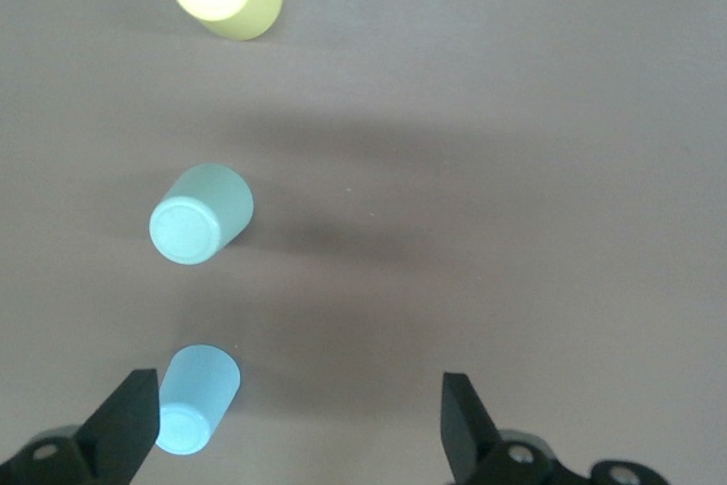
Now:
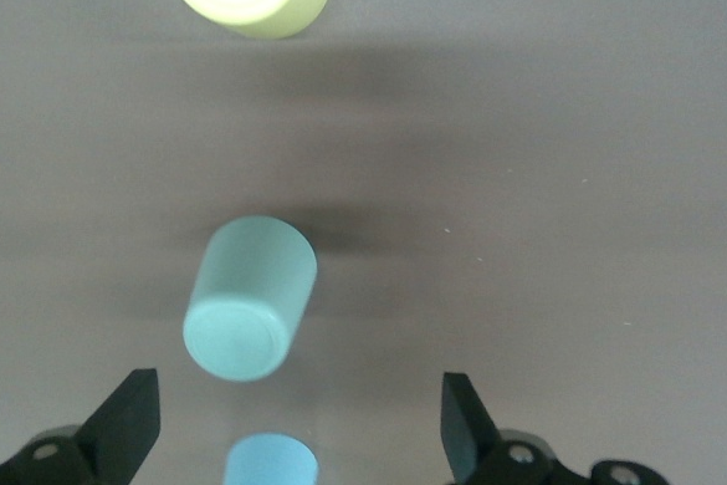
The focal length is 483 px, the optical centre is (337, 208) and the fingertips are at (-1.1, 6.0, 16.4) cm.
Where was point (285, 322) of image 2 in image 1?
[222, 231]
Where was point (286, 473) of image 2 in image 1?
[213, 372]
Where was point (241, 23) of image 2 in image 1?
[212, 20]
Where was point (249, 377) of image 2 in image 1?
[187, 261]
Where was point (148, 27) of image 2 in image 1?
[154, 22]
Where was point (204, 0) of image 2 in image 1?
[190, 3]
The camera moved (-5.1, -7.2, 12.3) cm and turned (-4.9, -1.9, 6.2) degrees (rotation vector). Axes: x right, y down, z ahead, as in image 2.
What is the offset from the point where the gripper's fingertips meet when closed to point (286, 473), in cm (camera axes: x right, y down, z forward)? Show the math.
In image 1: (213, 372)
Lens distortion: small
Corrected for the turn = (213, 372) rotated by (4.9, 1.9, -6.2) degrees = (248, 337)
Disparity in y = 337 − 473 = -136 px
Pixels from centre = 337 − 208 = 129 px
Depth = (focal length × move down − pixels from centre × move ahead) ÷ disparity = (483 × (-7.2) − 129 × 12.3) ÷ (-136) = (-3477.6 − 1586.7) ÷ (-136) = -5064.3 ÷ (-136) = 37.2 cm
Right of the camera ≈ -4.0 cm
Down from the camera ≈ 20.6 cm
Offset = (right, down, depth) − fingertips = (-4.0, 20.6, 37.2) − (-1.1, 6.0, 16.4) = (-2.9, 14.6, 20.8) cm
Would the fingertips close on that exact spot? no
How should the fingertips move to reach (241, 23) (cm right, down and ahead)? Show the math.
In image 1: (212, 20)
Lens distortion: small
Corrected for the turn = (212, 20) rotated by (4.9, 1.9, -6.2) degrees = (202, -13)
Disparity in x = 202 − 241 = -39 px
Pixels from centre = 202 − 337 = -135 px
Depth = (focal length × move right − pixels from centre × move ahead) ÷ disparity = (483 × (-5.1) − (-135) × 12.3) ÷ (-39) = (-2463.3 − (-1660.5)) ÷ (-39) = -802.8 ÷ (-39) = 20.6 cm
Right of the camera = (x − centre x) × depth ÷ focal length = (241 − 337) × 20.6 ÷ 483 = -4.1 cm
Down from the camera = (y − centre y) × depth ÷ focal length = (23 − 208) × 20.6 ÷ 483 = -7.9 cm
Offset = (right, down, depth) − fingertips = (-4.1, -7.9, 20.6) − (-1.1, 6.0, 16.4) = (-3.0, -13.9, 4.2) cm
Would the fingertips close on that exact spot? no
